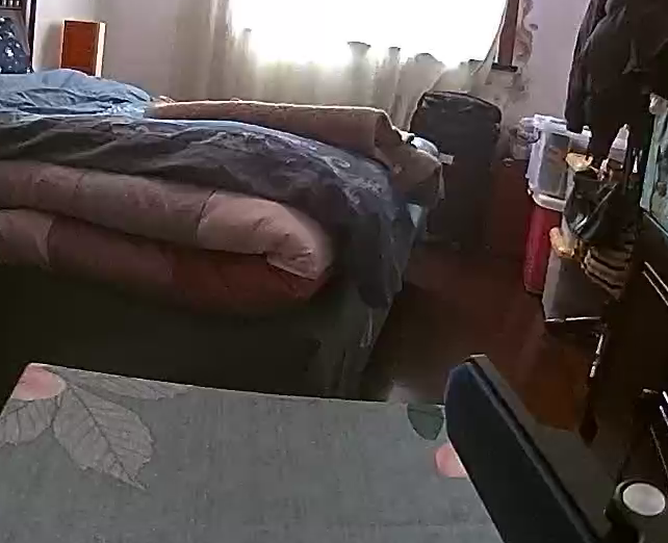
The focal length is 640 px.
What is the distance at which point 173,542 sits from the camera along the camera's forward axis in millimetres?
476

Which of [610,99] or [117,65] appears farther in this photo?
[117,65]

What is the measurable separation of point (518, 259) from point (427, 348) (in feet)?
3.988

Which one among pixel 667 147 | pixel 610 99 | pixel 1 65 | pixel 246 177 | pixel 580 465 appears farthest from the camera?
pixel 1 65

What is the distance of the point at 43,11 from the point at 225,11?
40.39 inches

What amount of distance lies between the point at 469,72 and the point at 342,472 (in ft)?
9.661

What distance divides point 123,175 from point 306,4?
2671 mm

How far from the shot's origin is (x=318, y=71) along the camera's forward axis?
333.7 cm

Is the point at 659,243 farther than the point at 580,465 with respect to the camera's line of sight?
Yes

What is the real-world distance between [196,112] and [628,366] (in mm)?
1192

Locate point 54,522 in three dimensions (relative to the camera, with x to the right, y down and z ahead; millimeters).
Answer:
(-214, 214, 458)

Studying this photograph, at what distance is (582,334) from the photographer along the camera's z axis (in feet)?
7.727

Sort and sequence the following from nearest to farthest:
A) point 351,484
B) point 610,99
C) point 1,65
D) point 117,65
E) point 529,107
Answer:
1. point 351,484
2. point 610,99
3. point 1,65
4. point 529,107
5. point 117,65

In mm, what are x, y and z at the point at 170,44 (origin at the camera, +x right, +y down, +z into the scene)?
(-924, -1314, 3429)

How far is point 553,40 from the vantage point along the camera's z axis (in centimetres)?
308.8

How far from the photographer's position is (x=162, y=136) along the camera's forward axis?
0.912 m

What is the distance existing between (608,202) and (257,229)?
4.877 ft

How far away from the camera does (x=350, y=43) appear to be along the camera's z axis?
326.8 centimetres

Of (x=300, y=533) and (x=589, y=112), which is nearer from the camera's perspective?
(x=300, y=533)

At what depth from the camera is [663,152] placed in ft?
4.592

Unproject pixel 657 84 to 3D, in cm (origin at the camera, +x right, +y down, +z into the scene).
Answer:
(77.6, -39.0, 130.7)

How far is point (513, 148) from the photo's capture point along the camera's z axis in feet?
10.279

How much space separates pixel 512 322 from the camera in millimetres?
2464
